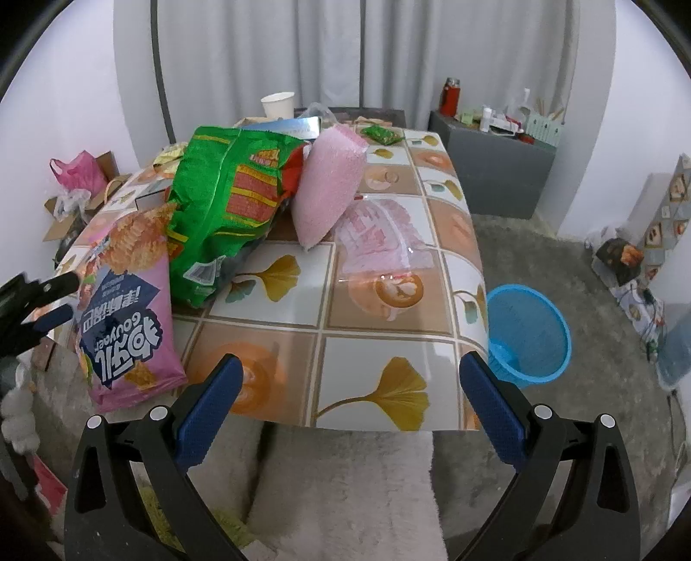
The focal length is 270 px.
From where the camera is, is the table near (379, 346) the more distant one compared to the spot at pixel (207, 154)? nope
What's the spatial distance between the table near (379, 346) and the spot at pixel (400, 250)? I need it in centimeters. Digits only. 10.2
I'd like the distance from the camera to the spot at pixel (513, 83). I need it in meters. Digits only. 0.875
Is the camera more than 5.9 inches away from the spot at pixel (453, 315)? yep
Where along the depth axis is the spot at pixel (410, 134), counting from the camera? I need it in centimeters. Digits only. 50.3
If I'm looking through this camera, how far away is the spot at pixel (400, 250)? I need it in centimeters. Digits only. 25.2
